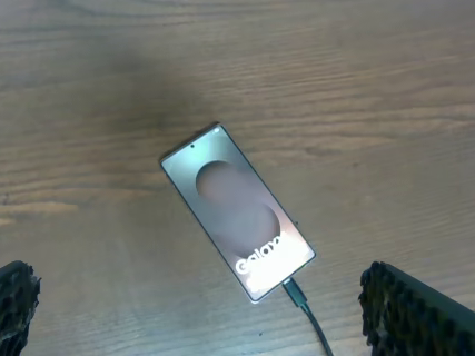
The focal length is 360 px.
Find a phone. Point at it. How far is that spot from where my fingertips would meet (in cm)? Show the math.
Where the fingertips would meet: pixel (198, 283), depth ≈ 9.5 cm
Phone: pixel (259, 243), depth ≈ 34.4 cm
Ahead = object depth − fingertip depth = 34.4 − 9.5 = 24.9 cm
Right of the fingertips ≈ 5.6 cm
Down from the fingertips ≈ 4.9 cm
Distance = √(ahead² + right² + down²) = √(24.9² + 5.6² + 4.9²) = 26.0 cm
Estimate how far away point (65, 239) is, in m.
0.342
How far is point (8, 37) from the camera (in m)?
0.407
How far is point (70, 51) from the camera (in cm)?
40.6
